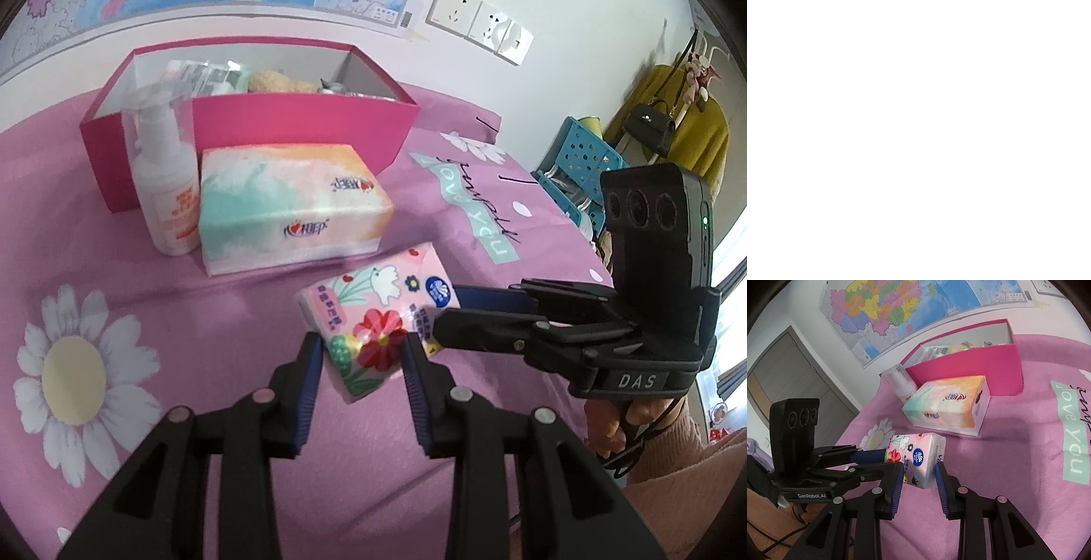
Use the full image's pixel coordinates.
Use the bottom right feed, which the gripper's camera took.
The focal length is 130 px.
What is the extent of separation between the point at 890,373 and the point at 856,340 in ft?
1.920

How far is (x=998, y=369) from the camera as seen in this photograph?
15.5 centimetres

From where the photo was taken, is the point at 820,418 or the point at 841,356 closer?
the point at 841,356

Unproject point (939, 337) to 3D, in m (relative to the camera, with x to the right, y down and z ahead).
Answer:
(0.057, -0.270, 0.307)

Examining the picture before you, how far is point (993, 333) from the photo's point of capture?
21.8cm

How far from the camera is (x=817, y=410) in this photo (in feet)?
0.490

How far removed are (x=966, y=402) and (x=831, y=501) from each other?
16.2 cm

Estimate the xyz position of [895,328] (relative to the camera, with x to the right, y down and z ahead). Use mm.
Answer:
(-96, -401, 394)

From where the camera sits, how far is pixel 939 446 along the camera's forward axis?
125mm

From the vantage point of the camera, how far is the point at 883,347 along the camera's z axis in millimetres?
513

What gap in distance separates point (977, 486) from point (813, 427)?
227mm

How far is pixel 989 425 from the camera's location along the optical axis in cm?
17.4

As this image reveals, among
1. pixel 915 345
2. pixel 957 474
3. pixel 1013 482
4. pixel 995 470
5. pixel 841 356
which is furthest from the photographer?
pixel 841 356

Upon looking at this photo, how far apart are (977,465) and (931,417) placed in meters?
0.096

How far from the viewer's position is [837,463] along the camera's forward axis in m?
0.159

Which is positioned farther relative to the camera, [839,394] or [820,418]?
[839,394]

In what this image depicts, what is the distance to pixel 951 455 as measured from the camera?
0.178 metres

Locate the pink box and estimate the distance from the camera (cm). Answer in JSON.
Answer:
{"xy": [972, 370], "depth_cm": 18.3}
